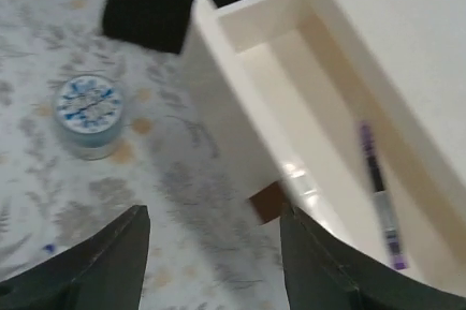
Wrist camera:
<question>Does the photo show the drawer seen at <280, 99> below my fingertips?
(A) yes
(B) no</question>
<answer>B</answer>
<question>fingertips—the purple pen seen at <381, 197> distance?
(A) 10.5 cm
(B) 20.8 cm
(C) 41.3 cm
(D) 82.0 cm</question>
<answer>B</answer>
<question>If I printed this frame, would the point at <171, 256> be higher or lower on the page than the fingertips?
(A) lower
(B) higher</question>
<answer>A</answer>
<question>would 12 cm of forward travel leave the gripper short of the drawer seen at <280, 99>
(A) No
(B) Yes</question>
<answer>B</answer>
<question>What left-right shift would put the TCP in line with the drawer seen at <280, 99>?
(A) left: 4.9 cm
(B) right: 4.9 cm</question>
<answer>B</answer>
